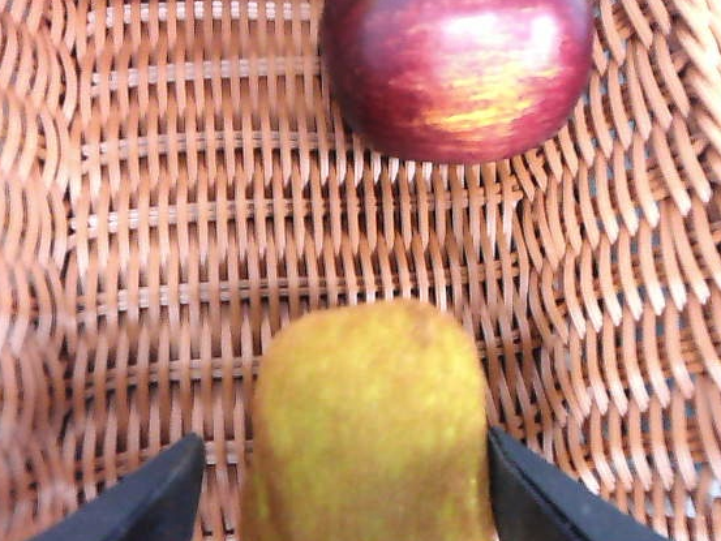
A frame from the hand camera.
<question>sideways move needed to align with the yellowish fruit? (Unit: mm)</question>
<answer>Right: 3 mm.</answer>
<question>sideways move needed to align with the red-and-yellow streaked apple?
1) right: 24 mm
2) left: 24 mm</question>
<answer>1)</answer>
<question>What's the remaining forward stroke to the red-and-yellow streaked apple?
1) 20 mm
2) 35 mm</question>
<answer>2)</answer>
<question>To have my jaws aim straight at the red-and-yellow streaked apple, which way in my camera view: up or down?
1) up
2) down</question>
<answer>1)</answer>
